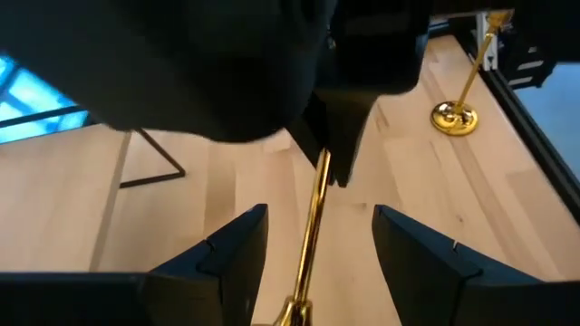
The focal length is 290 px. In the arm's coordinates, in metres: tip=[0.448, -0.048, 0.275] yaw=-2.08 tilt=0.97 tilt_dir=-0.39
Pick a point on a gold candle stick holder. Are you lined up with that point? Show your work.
Gold candle stick holder: at (454, 114)
Where the gripper would land if lowered straight down: (342, 319)
Offset right in the picture ~ 0.194 m
Offset up in the picture ~ 0.268 m
Picture right, in the arm's axes = (cos(yaw), sin(yaw)) = (cos(-2.08), sin(-2.08)) = (-0.487, -0.873)
Picture up, in the arm's axes = (-sin(yaw), cos(yaw)) = (0.873, -0.487)
Move = offset right * picture right + offset up * picture up = 0.194 * (-0.487, -0.873) + 0.268 * (0.873, -0.487) = (0.139, -0.300) m
Target = tip + move = (0.448, -0.048) + (0.139, -0.300) = (0.587, -0.348) m
Distance to move = sqrt(0.139**2 + (-0.300)**2) = 0.331 m
Lined up (within 0.02 m)? 0.331 >= 0.02, so no
